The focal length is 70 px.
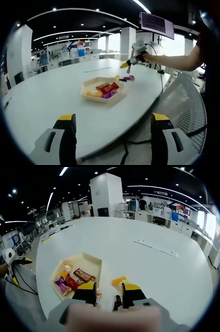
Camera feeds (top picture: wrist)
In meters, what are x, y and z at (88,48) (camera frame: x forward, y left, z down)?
(4.810, 1.815, -2.644)

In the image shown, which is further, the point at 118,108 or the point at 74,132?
the point at 118,108

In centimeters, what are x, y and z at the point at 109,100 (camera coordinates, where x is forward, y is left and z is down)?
(26.5, 1.4, 6.2)

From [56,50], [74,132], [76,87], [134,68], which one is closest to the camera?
[74,132]

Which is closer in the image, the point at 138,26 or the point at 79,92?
the point at 79,92

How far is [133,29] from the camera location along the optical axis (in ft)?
11.485

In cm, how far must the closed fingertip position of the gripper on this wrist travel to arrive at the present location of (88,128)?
11.4

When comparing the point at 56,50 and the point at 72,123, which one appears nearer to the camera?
the point at 72,123

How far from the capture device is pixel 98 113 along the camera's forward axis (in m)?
0.227

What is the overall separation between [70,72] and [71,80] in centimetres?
20.4

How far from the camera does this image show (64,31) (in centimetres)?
318.2

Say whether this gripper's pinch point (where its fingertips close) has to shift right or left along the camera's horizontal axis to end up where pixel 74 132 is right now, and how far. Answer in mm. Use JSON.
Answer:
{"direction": "left", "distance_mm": 46}

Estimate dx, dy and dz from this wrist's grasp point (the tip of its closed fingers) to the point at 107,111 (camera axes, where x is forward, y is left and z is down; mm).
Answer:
(116, 18, 46)

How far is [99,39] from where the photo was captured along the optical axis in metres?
5.365

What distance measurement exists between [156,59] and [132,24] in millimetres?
4172

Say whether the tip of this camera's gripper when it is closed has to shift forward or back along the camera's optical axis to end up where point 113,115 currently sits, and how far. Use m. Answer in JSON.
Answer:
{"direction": "forward", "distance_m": 0.100}

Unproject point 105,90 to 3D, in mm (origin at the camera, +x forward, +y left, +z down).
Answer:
(314, 32, 30)

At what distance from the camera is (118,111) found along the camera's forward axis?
24.0 cm

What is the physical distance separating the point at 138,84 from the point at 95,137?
1.244ft

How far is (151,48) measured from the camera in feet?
2.861

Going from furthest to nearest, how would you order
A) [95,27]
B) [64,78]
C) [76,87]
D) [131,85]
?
[95,27], [64,78], [131,85], [76,87]

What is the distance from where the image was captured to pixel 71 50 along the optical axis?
204.6 centimetres

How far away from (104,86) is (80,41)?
6797mm

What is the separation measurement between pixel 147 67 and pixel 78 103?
0.897m

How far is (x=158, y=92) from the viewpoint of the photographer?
35.2 cm

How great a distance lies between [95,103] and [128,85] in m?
0.220

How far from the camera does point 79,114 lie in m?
0.216
